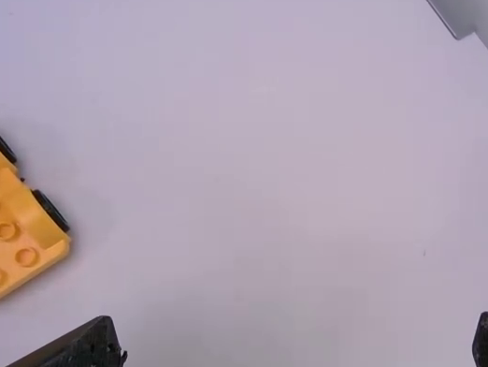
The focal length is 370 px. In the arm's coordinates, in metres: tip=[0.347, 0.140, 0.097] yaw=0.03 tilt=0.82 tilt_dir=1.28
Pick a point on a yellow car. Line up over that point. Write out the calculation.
Yellow car: at (30, 229)
Going straight down, the gripper lands at: (227, 328)
Gap right in the image ≈ -0.100 m
Gap up in the image ≈ 0.046 m
Image right, in the arm's axes = (cos(yaw), sin(yaw)) = (cos(0.03), sin(0.03)) = (1.000, 0.030)
Image up, in the arm's axes = (-sin(yaw), cos(yaw)) = (-0.030, 1.000)
Move = gap right * image right + gap up * image up = -0.100 * (1.000, 0.030) + 0.046 * (-0.030, 1.000) = (-0.101, 0.043) m
Target = tip + move = (0.347, 0.140) + (-0.101, 0.043) = (0.246, 0.183) m
Distance to move = sqrt((-0.101)^2 + 0.043^2) = 0.110 m
Lined up before the move (within 0.02 m)? 0.110 >= 0.02, so no
